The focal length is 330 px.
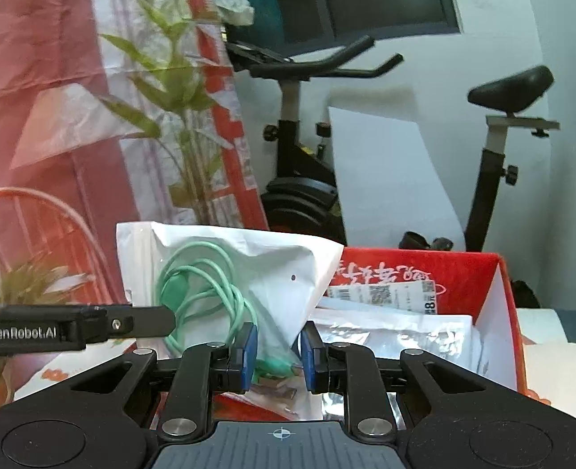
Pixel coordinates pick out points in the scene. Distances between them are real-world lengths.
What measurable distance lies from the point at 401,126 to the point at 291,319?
0.974 metres

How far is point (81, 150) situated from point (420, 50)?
1.013 m

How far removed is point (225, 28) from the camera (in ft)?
3.970

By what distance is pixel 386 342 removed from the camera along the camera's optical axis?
0.272 meters

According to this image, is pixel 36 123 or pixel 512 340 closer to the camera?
pixel 512 340

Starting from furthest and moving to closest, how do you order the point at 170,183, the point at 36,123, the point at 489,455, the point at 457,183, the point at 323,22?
the point at 323,22, the point at 457,183, the point at 170,183, the point at 36,123, the point at 489,455

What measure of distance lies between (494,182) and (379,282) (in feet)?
1.924

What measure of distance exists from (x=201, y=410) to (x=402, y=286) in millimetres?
321

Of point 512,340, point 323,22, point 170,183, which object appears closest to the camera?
point 512,340

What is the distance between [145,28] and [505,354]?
0.805 meters

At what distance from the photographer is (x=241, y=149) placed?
2.883ft

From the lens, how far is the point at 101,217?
543 mm

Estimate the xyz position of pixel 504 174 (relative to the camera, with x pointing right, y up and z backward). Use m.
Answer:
(0.548, 0.159, -0.703)

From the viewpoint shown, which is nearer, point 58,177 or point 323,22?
point 58,177

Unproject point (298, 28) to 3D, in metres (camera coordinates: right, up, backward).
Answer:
(0.050, 0.885, -1.230)

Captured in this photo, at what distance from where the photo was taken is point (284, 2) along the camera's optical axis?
4.002 ft

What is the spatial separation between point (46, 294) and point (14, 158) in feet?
0.757

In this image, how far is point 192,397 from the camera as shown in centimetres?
7.0

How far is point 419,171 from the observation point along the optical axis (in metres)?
0.916

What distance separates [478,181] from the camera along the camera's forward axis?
0.751m

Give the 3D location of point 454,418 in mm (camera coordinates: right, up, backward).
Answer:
(37, -39, -58)

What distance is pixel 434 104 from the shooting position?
963mm

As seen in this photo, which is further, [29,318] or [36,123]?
[36,123]
